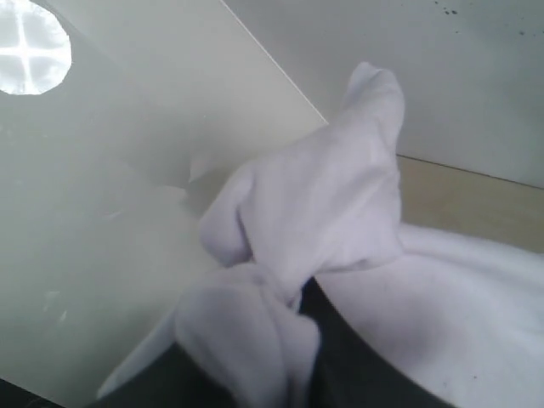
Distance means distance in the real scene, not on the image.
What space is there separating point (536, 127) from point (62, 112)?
0.742 metres

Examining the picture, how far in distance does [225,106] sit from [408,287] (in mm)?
824

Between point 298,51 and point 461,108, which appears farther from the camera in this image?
point 298,51

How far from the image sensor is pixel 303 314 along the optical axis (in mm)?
90

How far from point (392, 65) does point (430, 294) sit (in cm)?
54.1

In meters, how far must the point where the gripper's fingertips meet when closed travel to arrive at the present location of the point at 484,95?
0.514

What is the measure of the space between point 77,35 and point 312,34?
0.416 meters

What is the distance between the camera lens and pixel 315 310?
92 millimetres

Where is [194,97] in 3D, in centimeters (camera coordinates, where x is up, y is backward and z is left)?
(18.7, -88.0, 16.1)

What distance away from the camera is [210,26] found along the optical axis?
875mm

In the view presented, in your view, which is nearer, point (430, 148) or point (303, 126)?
point (430, 148)

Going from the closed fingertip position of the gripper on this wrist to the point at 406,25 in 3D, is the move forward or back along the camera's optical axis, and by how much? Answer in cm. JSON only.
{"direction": "forward", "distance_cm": 40.3}

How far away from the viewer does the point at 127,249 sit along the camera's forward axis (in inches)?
34.07

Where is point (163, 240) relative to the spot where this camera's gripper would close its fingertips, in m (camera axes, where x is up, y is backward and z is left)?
(-0.086, -0.782, 0.230)

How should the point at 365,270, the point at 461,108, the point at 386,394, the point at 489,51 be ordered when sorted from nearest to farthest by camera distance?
the point at 386,394, the point at 365,270, the point at 489,51, the point at 461,108

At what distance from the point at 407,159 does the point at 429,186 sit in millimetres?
111

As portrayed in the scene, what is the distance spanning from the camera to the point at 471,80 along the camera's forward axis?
1.728 ft

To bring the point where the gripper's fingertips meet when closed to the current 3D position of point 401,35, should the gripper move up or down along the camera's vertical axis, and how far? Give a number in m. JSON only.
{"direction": "up", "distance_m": 0.228}

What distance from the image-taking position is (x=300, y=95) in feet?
3.294

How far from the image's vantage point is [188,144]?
893 mm

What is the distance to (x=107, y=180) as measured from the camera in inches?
32.29

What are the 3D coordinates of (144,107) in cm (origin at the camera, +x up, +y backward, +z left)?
(15.6, -83.0, 24.9)

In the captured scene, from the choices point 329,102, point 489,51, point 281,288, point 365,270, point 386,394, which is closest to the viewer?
point 386,394

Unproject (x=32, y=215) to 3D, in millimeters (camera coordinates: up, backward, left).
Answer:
(-53, -767, 432)

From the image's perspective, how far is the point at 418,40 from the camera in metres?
0.531

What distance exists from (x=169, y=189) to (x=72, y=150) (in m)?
0.200

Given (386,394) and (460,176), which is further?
(460,176)
